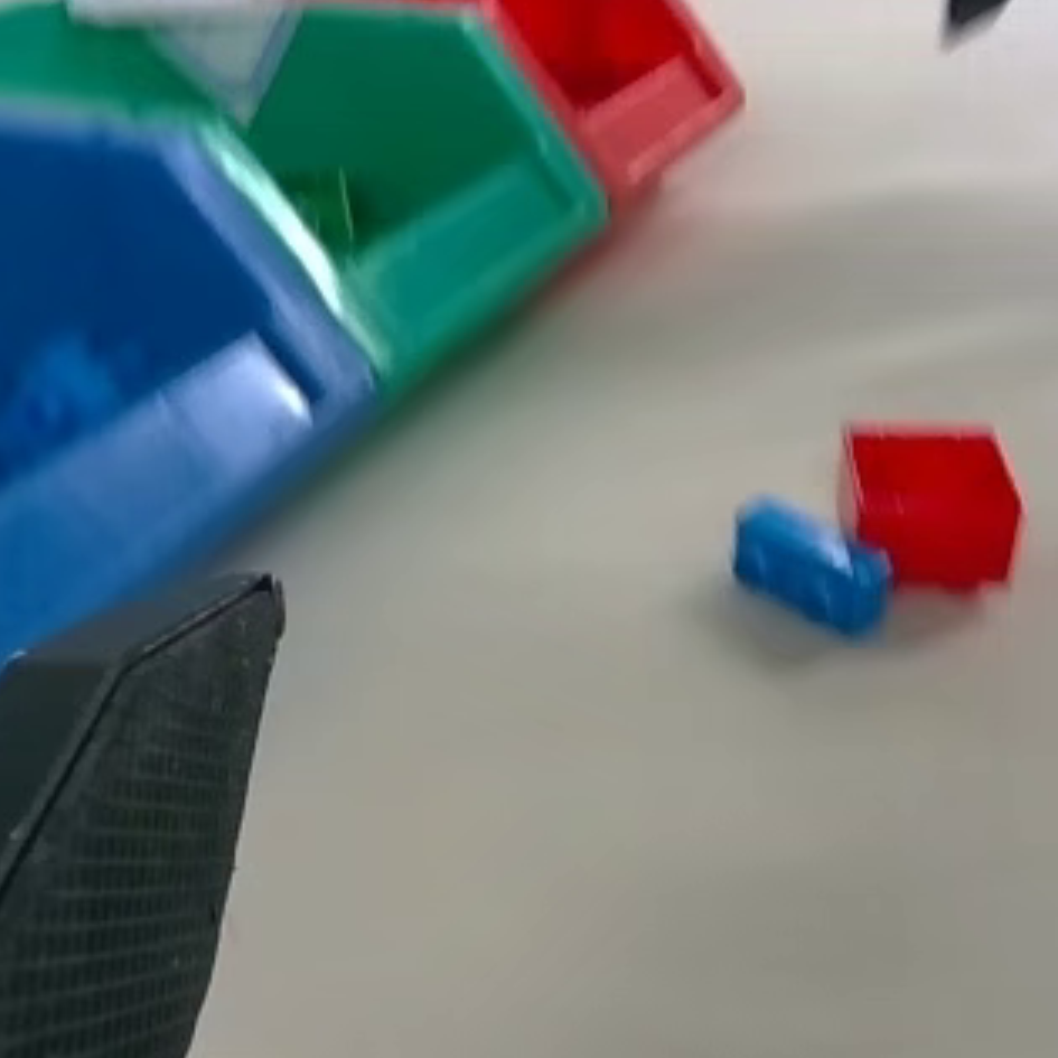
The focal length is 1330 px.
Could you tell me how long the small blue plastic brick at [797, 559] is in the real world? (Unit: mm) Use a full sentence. Physically, the small blue plastic brick at [797, 559] is about 31 mm in length.
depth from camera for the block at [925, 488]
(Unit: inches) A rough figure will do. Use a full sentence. Relative to the camera, the block at [925, 488] sits at a depth of 10 in.
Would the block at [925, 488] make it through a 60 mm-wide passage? yes
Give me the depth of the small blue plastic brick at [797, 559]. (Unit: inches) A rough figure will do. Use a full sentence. The range from the camera to the small blue plastic brick at [797, 559] is 10 in.
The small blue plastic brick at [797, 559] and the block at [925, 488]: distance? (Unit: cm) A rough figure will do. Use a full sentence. The 3D distance between the small blue plastic brick at [797, 559] and the block at [925, 488] comes to 4 cm.
